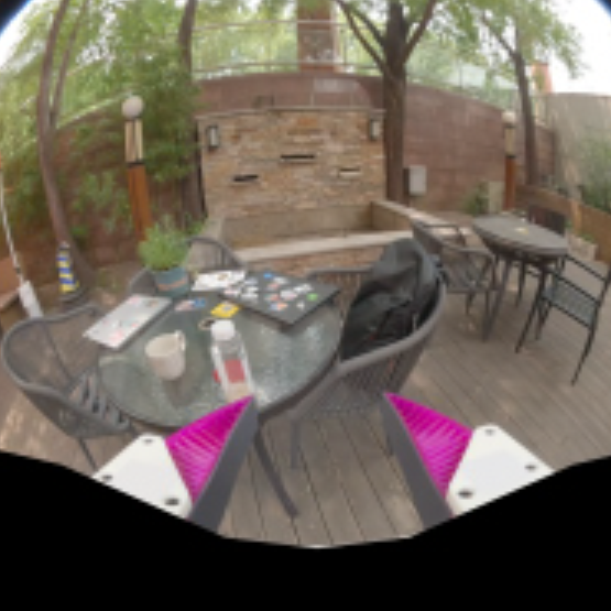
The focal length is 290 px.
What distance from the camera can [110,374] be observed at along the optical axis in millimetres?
632

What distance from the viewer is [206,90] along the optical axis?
2817 mm

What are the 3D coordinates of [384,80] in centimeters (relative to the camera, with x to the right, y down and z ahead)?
(108.8, -314.7, 302.3)

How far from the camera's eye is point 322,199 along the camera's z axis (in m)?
3.777

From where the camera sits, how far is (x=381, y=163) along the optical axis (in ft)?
12.123

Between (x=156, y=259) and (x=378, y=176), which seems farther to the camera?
(x=378, y=176)

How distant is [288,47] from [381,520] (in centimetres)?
476.0

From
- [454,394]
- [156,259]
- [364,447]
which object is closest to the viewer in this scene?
[156,259]

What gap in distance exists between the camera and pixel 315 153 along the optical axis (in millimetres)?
3462

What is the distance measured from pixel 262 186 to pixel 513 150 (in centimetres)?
369.1

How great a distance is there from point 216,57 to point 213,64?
11.5cm

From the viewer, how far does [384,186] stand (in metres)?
3.865

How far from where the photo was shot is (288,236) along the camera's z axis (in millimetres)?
3904

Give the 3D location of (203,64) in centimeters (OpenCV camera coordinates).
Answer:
(-143.4, -315.9, 260.8)

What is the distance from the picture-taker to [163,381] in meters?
0.622

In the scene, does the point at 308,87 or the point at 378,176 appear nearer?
the point at 308,87

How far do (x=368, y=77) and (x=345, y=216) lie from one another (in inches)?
86.29

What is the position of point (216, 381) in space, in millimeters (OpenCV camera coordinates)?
(-206, 177, 629)

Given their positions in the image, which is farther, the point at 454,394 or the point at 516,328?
the point at 516,328

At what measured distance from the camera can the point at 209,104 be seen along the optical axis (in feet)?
9.583

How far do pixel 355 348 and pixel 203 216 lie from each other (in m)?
3.252

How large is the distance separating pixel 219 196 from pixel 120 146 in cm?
155.2

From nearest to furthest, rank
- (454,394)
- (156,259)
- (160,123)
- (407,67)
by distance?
1. (156,259)
2. (454,394)
3. (160,123)
4. (407,67)
